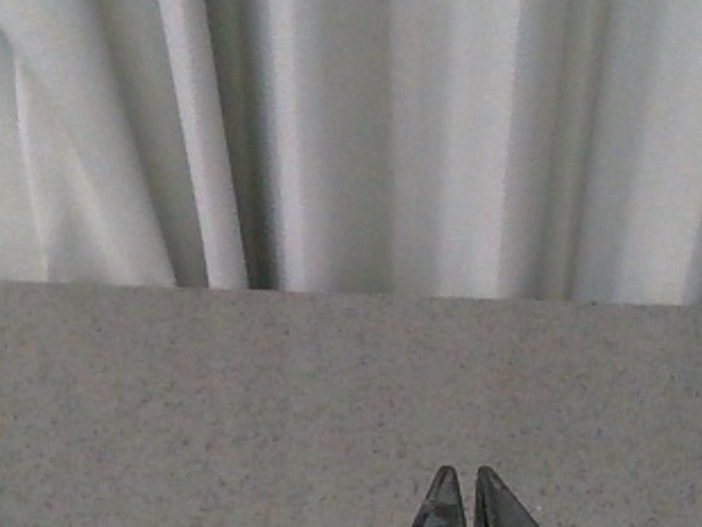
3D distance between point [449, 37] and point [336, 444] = 26.4 centimeters
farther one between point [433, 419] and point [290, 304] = point [290, 304]
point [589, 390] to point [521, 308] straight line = 9.8 centimeters
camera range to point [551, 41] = 56.7 centimeters
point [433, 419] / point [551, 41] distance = 24.7 centimeters
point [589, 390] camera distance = 55.3 centimeters
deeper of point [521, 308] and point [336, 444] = point [521, 308]
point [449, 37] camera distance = 57.4 centimeters
